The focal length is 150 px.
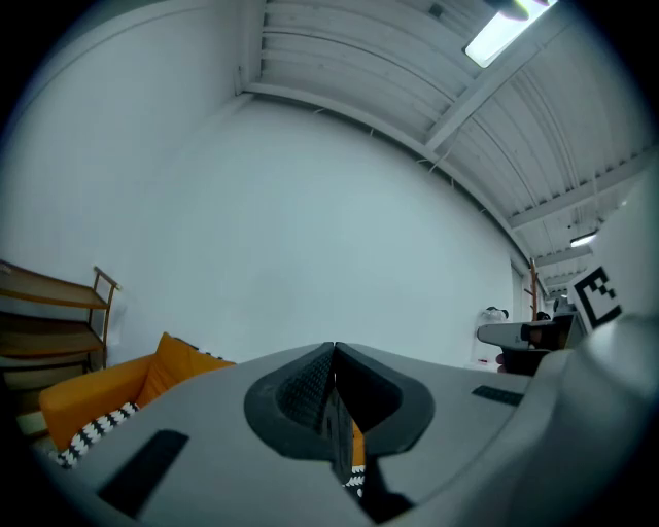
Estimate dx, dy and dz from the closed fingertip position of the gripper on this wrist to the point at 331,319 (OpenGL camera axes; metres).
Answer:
(-0.012, -0.236, -0.674)

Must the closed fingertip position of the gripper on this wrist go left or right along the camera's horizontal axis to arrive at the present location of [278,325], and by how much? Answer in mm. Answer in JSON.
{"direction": "left", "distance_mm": 269}

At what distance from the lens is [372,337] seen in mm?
815

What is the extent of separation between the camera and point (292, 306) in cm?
75.3

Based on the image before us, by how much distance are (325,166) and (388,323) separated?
1137 millimetres

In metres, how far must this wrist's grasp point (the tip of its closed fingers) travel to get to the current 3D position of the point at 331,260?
0.750

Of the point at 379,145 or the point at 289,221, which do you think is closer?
the point at 289,221

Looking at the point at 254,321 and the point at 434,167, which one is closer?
the point at 254,321

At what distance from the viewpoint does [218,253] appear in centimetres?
71.4

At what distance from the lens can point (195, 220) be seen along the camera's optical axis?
709mm

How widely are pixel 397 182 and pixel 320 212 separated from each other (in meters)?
0.770

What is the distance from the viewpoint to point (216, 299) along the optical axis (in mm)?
665

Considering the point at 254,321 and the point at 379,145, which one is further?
the point at 379,145

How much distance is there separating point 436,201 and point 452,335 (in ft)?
3.879

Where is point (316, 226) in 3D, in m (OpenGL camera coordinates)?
(-0.088, 0.216, -0.884)

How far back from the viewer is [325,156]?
1.038 meters

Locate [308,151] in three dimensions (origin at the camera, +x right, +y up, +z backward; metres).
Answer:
(-0.175, 0.843, -1.012)

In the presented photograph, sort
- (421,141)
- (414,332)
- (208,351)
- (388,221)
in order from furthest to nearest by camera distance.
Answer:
(421,141), (388,221), (414,332), (208,351)

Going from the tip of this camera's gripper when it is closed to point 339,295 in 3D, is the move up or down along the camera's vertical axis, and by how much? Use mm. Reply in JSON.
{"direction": "down", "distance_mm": 118}

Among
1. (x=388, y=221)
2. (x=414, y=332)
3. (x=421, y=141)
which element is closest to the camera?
(x=414, y=332)

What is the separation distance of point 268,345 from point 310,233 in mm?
632

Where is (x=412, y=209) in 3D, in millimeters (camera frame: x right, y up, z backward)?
(645, 439, -1129)

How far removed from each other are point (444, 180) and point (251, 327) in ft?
7.218

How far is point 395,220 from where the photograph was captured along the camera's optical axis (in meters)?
1.049

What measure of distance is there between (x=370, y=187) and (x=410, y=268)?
0.646 meters

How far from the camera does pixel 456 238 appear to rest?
121.3cm

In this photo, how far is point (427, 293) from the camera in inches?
38.53
